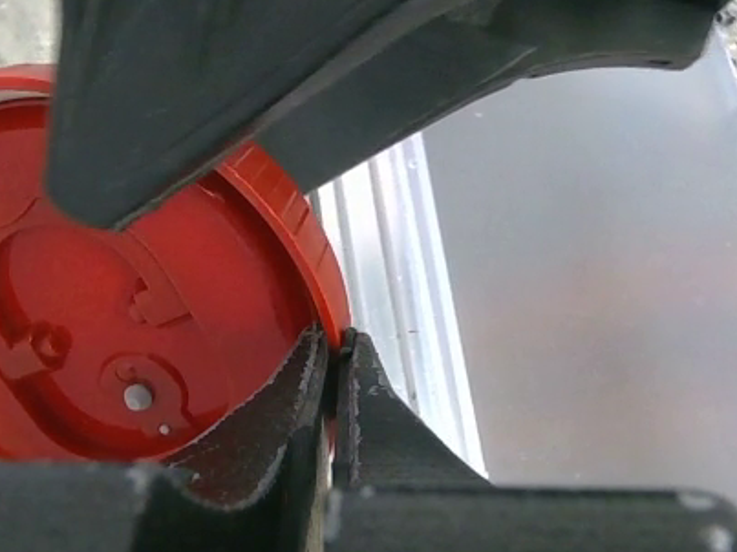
**I need to know: is the spot at (247, 121) over 0.072 m from the camera?**
Yes.

**Depth to the spot at (128, 79), please. (Unit: metres)**
Around 0.109 m.

**Estimate depth: the spot at (165, 424). (Unit: metres)**
Around 0.167 m.

**How far is the spot at (655, 119) from me, looking through this camera? (Unit: metres)**
Around 0.661 m.

**How far does the spot at (353, 59) sit from the spot at (128, 79)? (Unit: metres)**
Around 0.035 m.

**Compute the norm of the vector from the spot at (655, 119) to the spot at (165, 424). (Unit: metres)**
Around 0.613 m.

**Find the distance between the spot at (278, 309) and the spot at (247, 121). (Unit: metres)**
Around 0.055 m.

**Does the spot at (730, 92) appear closer to the camera than the spot at (278, 309) in this picture?**
No.

